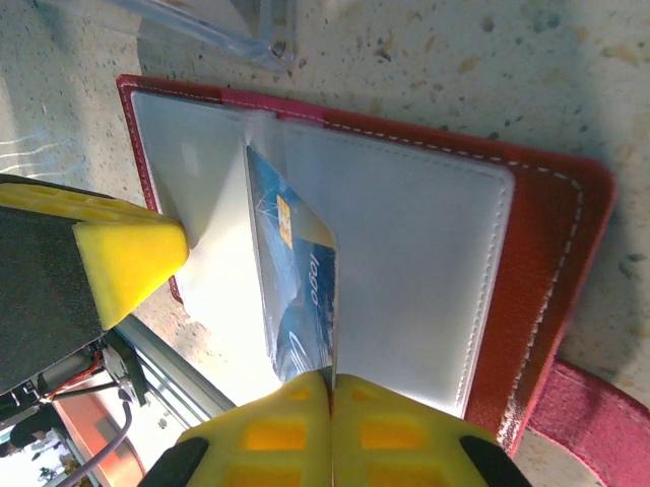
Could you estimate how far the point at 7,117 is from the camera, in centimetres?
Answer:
About 31.0cm from the camera.
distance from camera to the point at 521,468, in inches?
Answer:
Somewhere near 3.8in.
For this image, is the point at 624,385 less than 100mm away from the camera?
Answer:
Yep
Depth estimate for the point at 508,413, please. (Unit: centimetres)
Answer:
I'd estimate 8.4cm.
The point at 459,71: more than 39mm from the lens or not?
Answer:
Yep
